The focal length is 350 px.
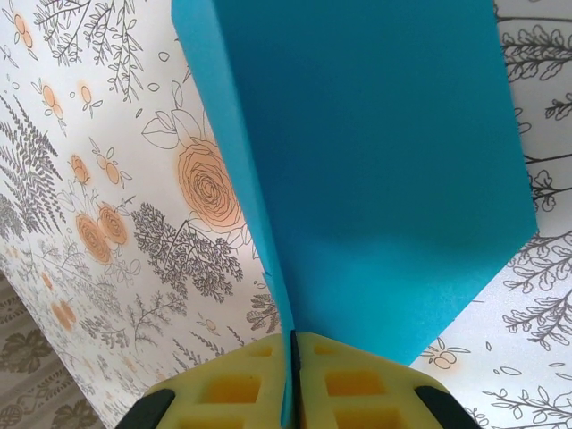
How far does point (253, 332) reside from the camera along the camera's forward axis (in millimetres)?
179

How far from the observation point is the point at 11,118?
24.7cm

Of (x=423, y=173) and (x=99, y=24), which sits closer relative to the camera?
(x=423, y=173)

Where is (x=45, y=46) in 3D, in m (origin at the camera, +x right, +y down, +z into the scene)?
(-0.128, -0.088, 0.181)

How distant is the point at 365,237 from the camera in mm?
103

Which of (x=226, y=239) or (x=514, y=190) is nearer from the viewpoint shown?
(x=514, y=190)

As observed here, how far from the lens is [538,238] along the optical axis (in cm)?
8.7

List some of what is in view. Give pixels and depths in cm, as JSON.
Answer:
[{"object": "sheet", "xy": [375, 162], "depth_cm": 9.3}]

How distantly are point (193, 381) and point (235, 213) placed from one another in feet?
0.294

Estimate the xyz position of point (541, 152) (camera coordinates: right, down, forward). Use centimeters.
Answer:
(5.8, -1.4, 7.9)

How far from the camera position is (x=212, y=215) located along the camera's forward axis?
0.159 m

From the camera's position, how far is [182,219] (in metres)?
0.173

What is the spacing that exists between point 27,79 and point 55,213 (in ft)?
0.346

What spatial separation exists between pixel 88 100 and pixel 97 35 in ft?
0.125

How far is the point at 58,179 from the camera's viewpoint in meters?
0.243

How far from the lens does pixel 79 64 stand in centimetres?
17.0

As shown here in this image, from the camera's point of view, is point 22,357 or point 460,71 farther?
point 22,357

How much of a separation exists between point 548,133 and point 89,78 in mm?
188
